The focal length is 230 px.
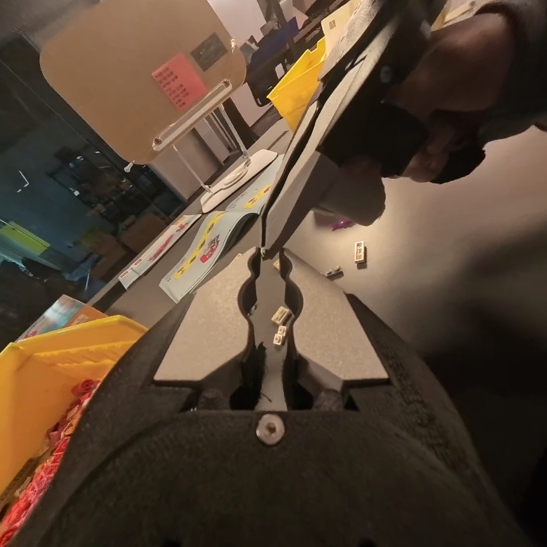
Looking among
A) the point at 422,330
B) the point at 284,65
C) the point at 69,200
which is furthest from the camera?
the point at 69,200

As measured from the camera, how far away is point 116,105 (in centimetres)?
44.9

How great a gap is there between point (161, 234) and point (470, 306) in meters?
0.68

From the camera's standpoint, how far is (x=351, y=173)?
12.2 centimetres

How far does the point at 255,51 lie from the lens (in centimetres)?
201.3

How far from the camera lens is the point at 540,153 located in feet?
0.59

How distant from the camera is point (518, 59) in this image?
103mm

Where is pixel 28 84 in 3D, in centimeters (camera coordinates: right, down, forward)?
(-299.4, -230.5, 280.3)

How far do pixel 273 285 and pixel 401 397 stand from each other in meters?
0.19

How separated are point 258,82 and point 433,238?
3264 mm

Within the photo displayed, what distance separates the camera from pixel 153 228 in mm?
2675

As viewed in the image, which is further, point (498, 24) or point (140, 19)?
point (140, 19)

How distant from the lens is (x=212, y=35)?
473 mm

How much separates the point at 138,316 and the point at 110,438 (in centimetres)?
38.8

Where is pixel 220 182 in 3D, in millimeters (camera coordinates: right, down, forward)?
(-148, -254, 642)

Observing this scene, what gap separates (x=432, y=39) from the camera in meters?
0.11

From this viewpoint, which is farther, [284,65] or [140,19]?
[284,65]

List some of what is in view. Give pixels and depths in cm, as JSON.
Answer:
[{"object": "grey table", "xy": [414, 236], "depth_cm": 19.3}, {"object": "open instruction booklet", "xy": [204, 254], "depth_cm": 39.3}]
